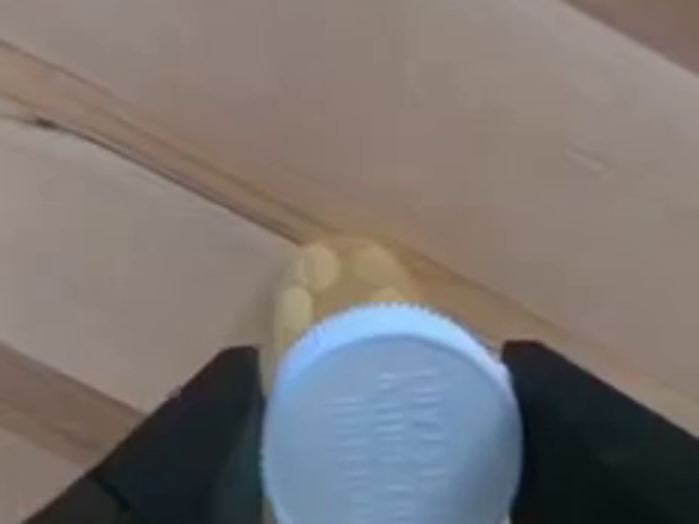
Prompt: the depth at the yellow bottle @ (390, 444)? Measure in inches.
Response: 3.7

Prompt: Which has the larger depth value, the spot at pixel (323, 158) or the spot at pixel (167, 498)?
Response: spot at pixel (323, 158)

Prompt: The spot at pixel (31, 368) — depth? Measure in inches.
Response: 6.2

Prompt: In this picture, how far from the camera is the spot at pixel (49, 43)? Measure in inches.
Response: 5.8

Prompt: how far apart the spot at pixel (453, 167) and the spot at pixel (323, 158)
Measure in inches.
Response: 0.8

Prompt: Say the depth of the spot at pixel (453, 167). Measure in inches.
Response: 6.1

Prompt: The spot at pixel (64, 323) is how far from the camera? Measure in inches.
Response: 6.2

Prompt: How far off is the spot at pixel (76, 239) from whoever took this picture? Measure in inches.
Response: 6.1

